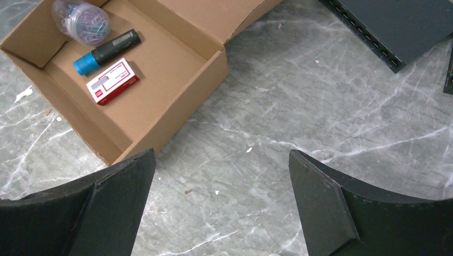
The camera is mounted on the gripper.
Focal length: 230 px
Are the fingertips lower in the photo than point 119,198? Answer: No
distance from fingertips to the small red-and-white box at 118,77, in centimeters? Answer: 25.6 cm
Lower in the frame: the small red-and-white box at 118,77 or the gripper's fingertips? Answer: The gripper's fingertips
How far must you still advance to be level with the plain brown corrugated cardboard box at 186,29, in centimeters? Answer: 21.7 cm
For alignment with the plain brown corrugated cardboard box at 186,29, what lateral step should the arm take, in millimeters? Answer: Left 55 mm
